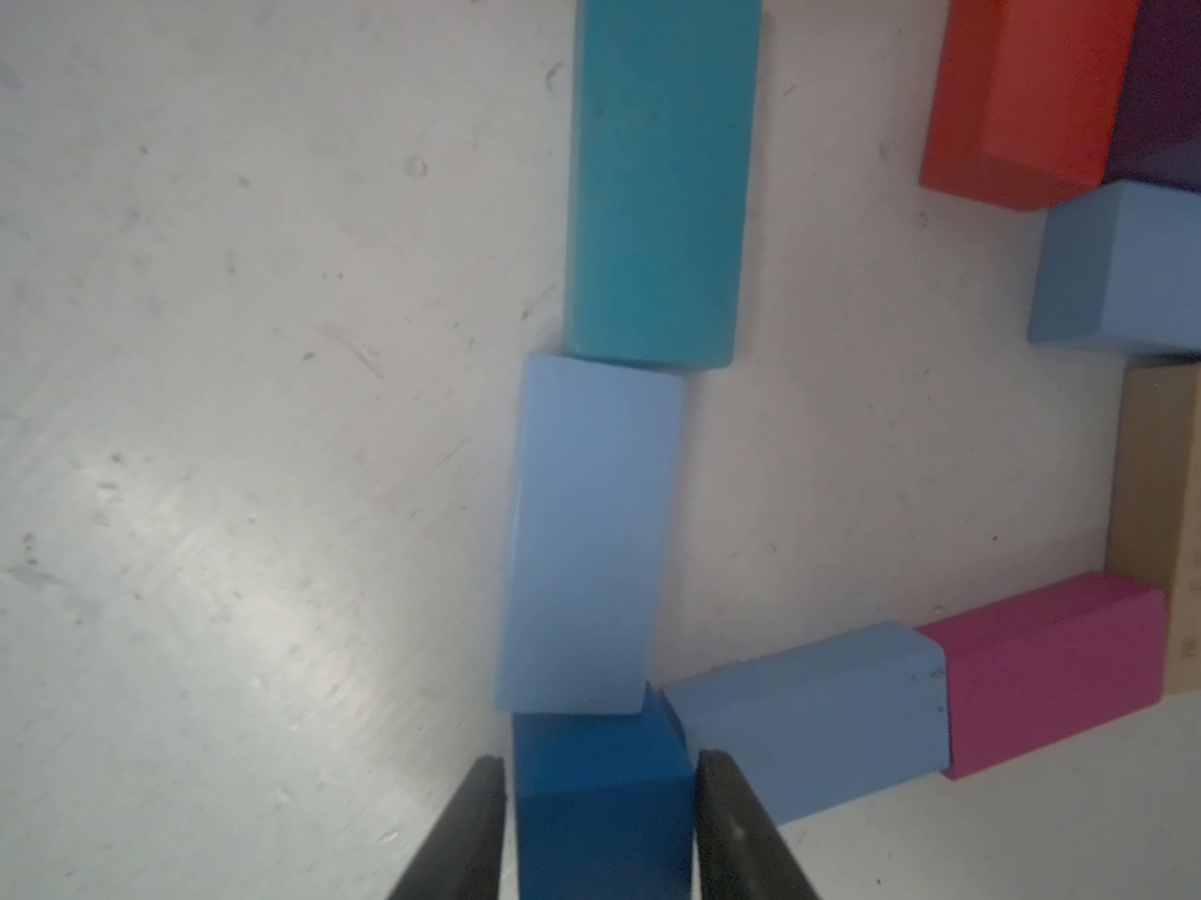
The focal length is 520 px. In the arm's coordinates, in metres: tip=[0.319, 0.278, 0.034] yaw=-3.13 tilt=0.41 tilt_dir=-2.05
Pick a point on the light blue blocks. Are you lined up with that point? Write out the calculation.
Light blue blocks: at (585, 534)
Spot straight below the gripper: (568, 766)
Error right in the picture ≈ 0.002 m
Error up in the picture ≈ 0.040 m
Picture right, in the arm's axes = (cos(yaw), sin(yaw)) = (cos(-3.13), sin(-3.13)) = (-1.000, -0.012)
Picture up, in the arm's axes = (-sin(yaw), cos(yaw)) = (0.012, -1.000)
Move = error right · picture right + error up · picture up = 0.002 · (-1.000, -0.012) + 0.040 · (0.012, -1.000) = (-0.002, -0.040) m
New position = tip + move = (0.319, 0.278) + (-0.002, -0.040) = (0.317, 0.238) m
Length of the move = √((-0.002)² + (-0.040)²) = 0.040 m
Lined up (within 0.02 m)? 0.040 ≥ 0.02, so no
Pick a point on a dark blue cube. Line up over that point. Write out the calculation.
Dark blue cube: at (595, 805)
Spot straight below the gripper: (568, 766)
Error right in the picture ≈ 0.000 m
Error up in the picture ≈ 0.004 m
Picture right, in the arm's axes = (cos(yaw), sin(yaw)) = (cos(-3.13), sin(-3.13)) = (-1.000, -0.012)
Picture up, in the arm's axes = (-sin(yaw), cos(yaw)) = (0.012, -1.000)
Move = error right · picture right + error up · picture up = 0.000 · (-1.000, -0.012) + 0.004 · (0.012, -1.000) = (0.000, -0.004) m
New position = tip + move = (0.319, 0.278) + (0.000, -0.004) = (0.319, 0.274) m
Length of the move = √(0.000² + (-0.004)²) = 0.004 m
Lined up before the move (within 0.02 m)? 0.004 < 0.02, so yes
